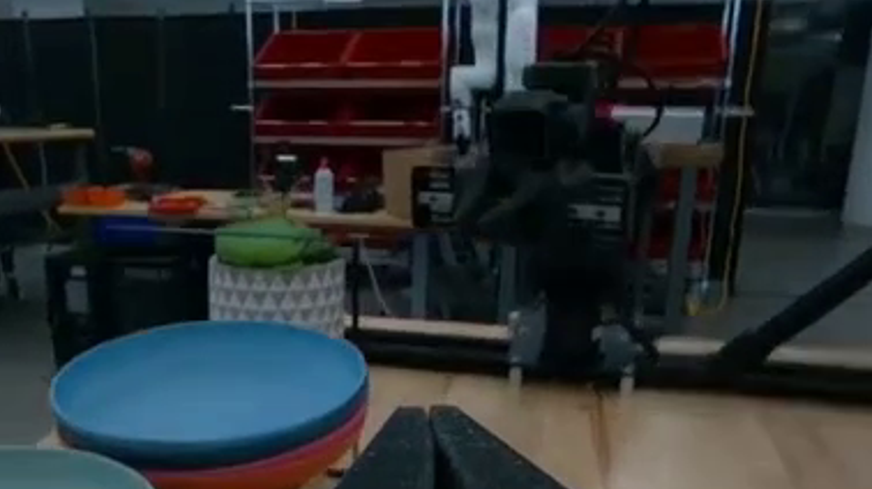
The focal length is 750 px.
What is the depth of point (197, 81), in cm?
427.5
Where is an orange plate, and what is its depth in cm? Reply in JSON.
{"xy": [264, 480], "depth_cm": 41.6}
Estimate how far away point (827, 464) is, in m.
0.586
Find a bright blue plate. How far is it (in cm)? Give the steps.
Location: (192, 395)
Edge pixels: (51, 394), (365, 394)
Apparent size = 365 − 51 = 314 px
Actual size ≈ 19.7 cm
Depth = focal length × actual size / apparent size = 750 × 19.7 / 314 = 47.1 cm
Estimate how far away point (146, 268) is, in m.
3.049
